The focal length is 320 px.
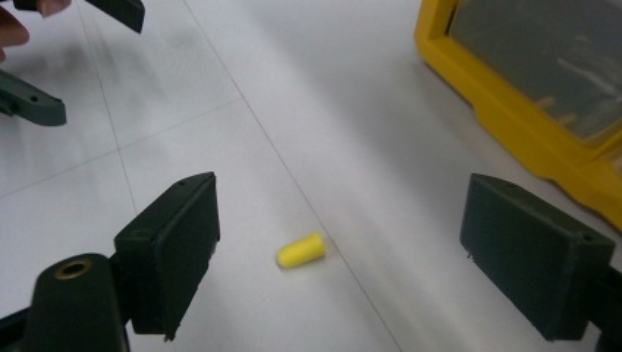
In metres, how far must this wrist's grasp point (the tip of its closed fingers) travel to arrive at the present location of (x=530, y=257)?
0.06

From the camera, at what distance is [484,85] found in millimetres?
194

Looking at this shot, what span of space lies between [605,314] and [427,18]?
0.20m

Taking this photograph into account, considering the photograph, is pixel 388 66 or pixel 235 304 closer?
pixel 235 304

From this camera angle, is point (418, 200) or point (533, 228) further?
point (418, 200)

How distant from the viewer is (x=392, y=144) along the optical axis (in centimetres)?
20.5

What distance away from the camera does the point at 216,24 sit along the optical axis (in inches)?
11.22

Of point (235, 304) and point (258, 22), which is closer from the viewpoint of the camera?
point (235, 304)

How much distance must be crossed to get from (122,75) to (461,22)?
0.26m

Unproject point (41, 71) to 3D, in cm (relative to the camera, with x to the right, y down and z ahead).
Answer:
(-22.1, -8.7, 26.1)

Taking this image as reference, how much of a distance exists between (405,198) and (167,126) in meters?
0.17

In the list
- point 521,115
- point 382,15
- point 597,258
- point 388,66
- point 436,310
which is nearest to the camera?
point 597,258

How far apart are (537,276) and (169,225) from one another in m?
0.08

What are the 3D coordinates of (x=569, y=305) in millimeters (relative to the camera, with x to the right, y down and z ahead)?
(55, 27, 66)

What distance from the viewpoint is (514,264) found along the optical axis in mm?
78

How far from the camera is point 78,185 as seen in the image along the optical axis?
0.20 m

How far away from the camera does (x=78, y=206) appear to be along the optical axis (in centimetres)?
19.4

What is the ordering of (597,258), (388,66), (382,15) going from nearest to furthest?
(597,258)
(388,66)
(382,15)

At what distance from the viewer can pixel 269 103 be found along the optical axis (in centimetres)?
23.0

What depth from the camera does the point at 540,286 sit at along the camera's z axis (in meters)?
0.07

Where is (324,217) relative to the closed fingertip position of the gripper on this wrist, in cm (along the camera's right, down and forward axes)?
(0.0, 1.5, 6.8)

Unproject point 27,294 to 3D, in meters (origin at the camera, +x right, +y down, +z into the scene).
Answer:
(-0.149, 0.062, 0.167)

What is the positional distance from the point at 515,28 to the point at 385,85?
84 millimetres

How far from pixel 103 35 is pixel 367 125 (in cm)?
25.1

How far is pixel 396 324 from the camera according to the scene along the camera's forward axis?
0.491ft

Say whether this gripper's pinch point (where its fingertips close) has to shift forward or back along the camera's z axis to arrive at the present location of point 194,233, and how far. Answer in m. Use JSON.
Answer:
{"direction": "back", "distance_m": 0.032}

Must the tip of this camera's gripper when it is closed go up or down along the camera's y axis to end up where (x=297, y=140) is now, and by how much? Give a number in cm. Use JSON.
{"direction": "up", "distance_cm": 3.3}
